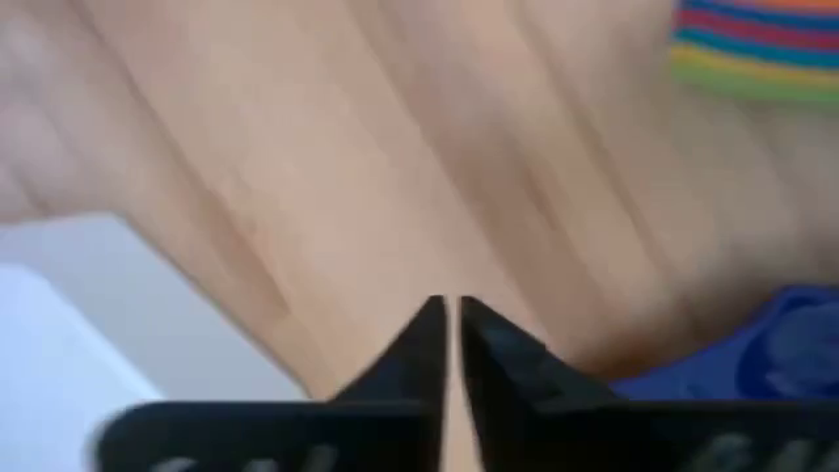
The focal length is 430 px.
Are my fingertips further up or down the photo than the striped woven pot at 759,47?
down
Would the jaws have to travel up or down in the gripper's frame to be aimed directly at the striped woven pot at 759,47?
up
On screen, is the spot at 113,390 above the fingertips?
no
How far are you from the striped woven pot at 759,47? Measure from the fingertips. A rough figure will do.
11 centimetres
